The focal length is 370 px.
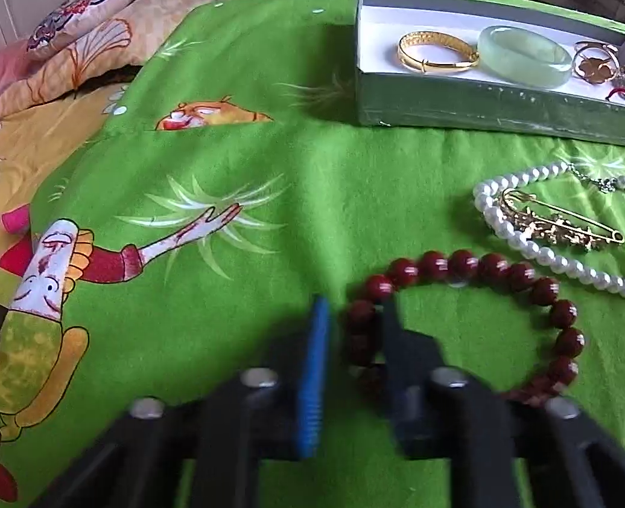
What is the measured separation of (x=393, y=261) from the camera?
13.8cm

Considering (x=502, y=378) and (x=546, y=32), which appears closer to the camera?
(x=502, y=378)

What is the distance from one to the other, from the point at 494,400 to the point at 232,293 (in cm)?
10.1

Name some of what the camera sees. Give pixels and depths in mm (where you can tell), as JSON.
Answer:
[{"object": "grey box lid", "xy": [476, 109], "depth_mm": 171}, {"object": "pearl necklace", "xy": [566, 266]}, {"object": "gold brooch pin", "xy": [561, 224], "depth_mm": 138}, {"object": "dark red bead bracelet", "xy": [507, 273]}, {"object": "green cartoon cloth", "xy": [248, 194], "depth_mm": 168}]

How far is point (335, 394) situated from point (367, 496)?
0.036 meters

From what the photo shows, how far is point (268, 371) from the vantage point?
0.084 m

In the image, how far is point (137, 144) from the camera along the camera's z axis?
20.1cm

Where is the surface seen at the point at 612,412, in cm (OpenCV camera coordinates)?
(10.7, 6.3, 9.4)

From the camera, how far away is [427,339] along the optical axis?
0.098 m

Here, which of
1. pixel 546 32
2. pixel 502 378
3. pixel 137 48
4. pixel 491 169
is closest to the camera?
pixel 502 378

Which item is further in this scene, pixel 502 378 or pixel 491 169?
pixel 491 169

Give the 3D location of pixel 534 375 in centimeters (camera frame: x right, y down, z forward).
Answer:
(7.7, 4.5, 11.0)

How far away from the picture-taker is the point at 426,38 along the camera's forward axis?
24.1 cm

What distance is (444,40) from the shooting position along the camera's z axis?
0.783 feet

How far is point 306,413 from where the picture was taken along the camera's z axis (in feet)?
0.245

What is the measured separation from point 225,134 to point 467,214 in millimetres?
135

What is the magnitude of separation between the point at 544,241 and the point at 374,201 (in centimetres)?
7.9

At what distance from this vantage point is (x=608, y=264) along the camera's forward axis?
128mm
